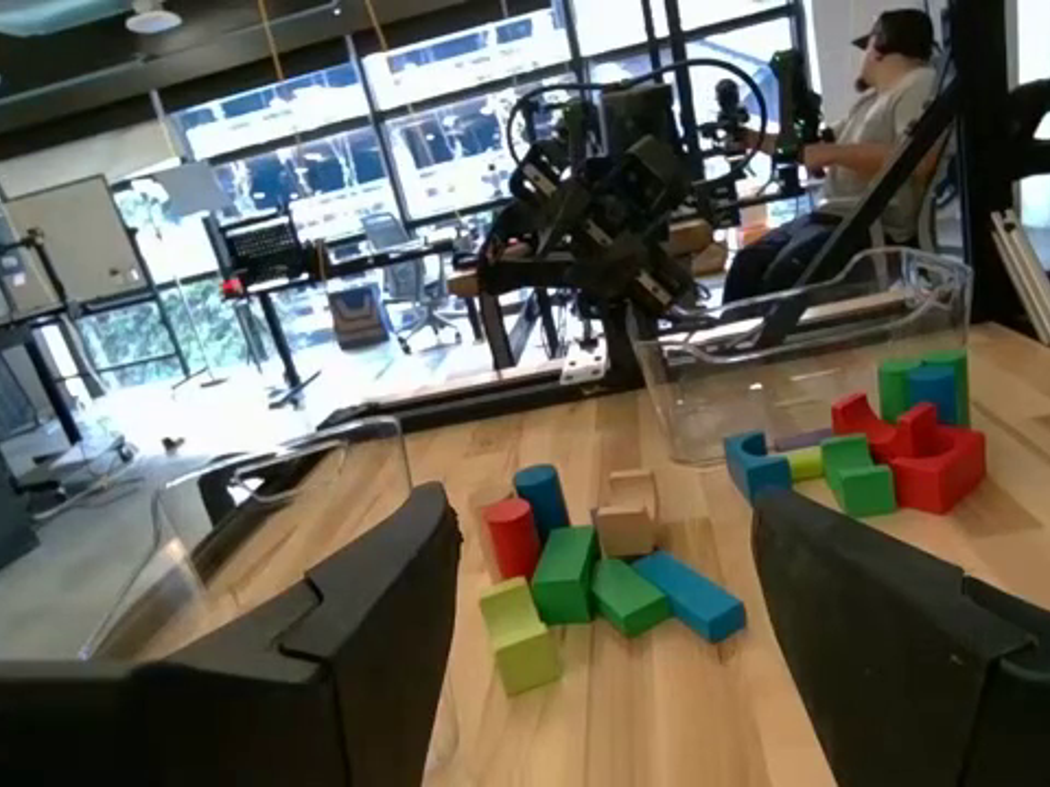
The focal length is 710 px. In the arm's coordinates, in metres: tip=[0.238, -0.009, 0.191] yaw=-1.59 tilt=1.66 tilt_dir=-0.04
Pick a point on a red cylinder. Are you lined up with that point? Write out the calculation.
Red cylinder: at (506, 514)
Going straight down, the gripper lands: below the picture
Offset right in the picture ~ -0.060 m
Offset up in the picture ~ 0.296 m
Picture right, in the arm's axes = (cos(yaw), sin(yaw)) = (cos(-1.59), sin(-1.59)) = (-0.019, -1.000)
Picture up, in the arm's axes = (-sin(yaw), cos(yaw)) = (1.000, -0.019)
Move = offset right * picture right + offset up * picture up = -0.060 * (-0.019, -1.000) + 0.296 * (1.000, -0.019) = (0.297, 0.054) m
Goal = tip + move = (0.238, -0.009) + (0.297, 0.054) = (0.535, 0.045) m
Distance to move = sqrt(0.297**2 + 0.054**2) = 0.302 m
Lined up (within 0.02 m)? 0.302 >= 0.02, so no
